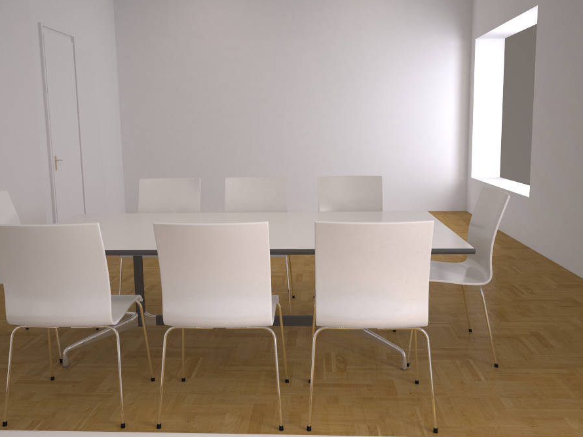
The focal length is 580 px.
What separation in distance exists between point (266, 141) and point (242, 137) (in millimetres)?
360

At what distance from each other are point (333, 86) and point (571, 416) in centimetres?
656

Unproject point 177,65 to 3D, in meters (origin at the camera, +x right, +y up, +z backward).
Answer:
(-1.69, 2.28, -8.56)

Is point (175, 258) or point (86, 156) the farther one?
point (86, 156)

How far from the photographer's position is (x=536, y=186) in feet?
19.4

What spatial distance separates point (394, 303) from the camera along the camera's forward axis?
7.97ft

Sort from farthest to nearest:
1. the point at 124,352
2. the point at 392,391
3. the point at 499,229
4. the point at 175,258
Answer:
the point at 499,229
the point at 124,352
the point at 392,391
the point at 175,258

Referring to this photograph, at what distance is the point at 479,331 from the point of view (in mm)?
3700

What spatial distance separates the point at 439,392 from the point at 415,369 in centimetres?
16

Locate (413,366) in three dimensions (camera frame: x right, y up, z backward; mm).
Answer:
(663, -806, -3177)

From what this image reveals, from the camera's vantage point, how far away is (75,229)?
7.76 feet

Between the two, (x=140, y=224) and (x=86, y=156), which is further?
(x=86, y=156)

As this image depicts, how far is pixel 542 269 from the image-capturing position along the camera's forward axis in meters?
5.23

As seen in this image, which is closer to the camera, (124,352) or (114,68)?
(124,352)

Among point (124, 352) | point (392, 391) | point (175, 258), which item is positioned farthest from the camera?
point (124, 352)

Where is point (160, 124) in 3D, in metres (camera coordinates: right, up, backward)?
(-1.97, 1.42, -8.71)

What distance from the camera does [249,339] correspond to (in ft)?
11.8

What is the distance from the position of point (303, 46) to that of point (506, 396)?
6.60m

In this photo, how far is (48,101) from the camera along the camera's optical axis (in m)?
6.35

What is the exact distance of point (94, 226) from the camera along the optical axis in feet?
7.79

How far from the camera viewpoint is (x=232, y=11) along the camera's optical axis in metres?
8.40

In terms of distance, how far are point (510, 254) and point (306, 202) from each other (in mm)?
3622

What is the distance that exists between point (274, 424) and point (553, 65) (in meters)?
4.48
